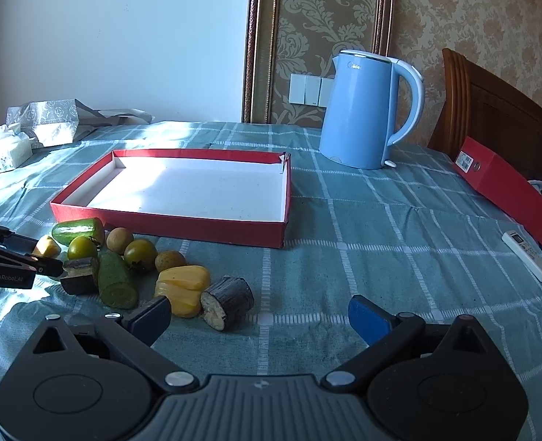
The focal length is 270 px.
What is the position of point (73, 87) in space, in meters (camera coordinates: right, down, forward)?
(-0.692, -0.484, 0.701)

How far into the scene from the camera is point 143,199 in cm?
35.5

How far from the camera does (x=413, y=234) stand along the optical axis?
345mm

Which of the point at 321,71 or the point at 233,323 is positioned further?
the point at 321,71

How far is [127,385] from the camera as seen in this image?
0.047m

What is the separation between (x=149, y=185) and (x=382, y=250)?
341mm

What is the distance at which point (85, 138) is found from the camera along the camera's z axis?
0.575 m

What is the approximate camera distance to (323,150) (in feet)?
1.825

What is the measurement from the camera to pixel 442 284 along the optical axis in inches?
10.68

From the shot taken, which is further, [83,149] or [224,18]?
[224,18]

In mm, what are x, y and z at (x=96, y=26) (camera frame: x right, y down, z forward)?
(-567, -656, 599)

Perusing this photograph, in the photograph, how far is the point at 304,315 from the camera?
231mm

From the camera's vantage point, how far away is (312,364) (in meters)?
0.189

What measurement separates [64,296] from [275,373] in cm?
21.4

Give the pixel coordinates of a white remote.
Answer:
(527,254)

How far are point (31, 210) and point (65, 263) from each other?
21.4 cm

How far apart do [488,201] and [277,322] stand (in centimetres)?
58.0

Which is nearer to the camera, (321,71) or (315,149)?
(315,149)
